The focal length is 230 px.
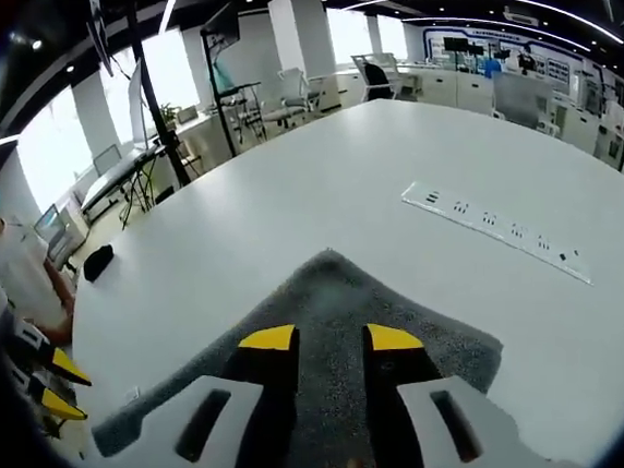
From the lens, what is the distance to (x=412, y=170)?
0.339m

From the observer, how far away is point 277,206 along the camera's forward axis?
33.7 cm

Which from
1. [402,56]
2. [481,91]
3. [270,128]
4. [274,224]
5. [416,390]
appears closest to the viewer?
[416,390]

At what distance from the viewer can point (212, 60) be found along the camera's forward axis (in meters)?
1.255

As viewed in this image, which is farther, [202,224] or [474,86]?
[474,86]

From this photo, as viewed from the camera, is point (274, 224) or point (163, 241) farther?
point (163, 241)

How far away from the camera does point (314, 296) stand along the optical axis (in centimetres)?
20.8

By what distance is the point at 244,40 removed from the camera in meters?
3.219

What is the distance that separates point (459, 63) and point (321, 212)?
5.923 metres

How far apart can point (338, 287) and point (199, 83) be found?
495.0cm

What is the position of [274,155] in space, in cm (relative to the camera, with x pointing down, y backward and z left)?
(-18.1, -50.8, 8.8)

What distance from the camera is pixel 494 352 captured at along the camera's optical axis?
119 millimetres

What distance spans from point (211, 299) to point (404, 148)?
0.416 metres

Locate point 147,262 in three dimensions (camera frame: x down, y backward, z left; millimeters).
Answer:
(49, -309, 271)

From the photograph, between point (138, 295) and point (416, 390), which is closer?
point (416, 390)

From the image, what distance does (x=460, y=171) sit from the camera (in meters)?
0.311

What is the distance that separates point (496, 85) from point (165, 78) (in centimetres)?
498.2

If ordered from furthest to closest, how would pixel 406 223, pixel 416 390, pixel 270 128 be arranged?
1. pixel 270 128
2. pixel 406 223
3. pixel 416 390

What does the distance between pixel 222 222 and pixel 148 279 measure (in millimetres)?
150

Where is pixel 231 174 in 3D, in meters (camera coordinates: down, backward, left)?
(-0.132, -0.480, 0.179)

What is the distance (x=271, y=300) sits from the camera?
0.215 meters

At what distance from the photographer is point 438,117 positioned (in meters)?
0.541

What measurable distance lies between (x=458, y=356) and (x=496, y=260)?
116 mm
